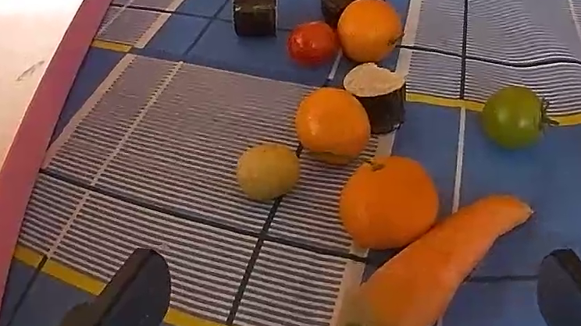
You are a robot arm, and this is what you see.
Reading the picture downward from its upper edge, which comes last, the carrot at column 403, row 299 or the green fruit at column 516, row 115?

the carrot

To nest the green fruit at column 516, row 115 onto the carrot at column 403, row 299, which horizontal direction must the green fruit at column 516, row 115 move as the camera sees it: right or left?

left

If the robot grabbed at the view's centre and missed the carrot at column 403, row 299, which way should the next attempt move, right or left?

right

